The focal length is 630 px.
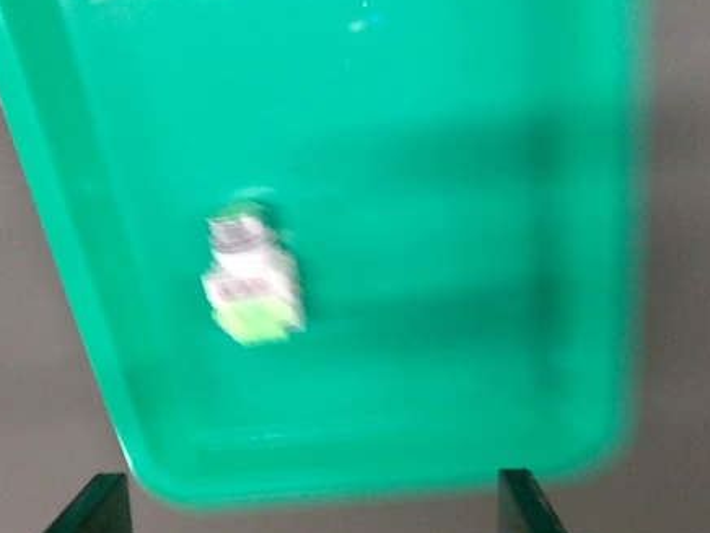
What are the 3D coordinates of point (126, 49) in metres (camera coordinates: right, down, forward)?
(-0.102, -0.097, 0.281)

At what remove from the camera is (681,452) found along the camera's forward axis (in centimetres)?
35.3

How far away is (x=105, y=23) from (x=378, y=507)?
297 millimetres

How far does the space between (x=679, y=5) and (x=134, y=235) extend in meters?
0.270

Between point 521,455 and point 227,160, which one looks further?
point 521,455

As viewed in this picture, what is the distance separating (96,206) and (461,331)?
7.50 inches

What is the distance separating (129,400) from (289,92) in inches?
6.80

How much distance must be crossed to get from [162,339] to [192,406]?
0.045 meters

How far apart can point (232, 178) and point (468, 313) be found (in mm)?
136

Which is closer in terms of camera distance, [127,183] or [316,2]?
[316,2]

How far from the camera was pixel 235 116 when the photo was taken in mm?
291

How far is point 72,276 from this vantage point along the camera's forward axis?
293 mm

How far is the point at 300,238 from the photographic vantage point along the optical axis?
0.313 meters

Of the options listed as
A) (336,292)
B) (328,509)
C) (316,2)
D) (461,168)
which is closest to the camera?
(316,2)

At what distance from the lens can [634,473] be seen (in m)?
0.360

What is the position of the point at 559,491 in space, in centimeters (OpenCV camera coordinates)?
(12.0, 13.2, 36.7)

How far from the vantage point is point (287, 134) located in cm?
29.4

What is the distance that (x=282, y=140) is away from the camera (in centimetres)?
29.5

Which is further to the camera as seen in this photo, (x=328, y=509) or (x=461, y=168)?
(x=328, y=509)

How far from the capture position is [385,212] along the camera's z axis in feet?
1.004

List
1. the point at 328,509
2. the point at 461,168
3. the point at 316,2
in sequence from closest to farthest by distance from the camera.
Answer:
the point at 316,2 → the point at 461,168 → the point at 328,509

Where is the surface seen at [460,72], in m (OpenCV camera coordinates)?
(0.046, -0.086, 0.280)

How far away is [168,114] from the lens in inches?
11.49
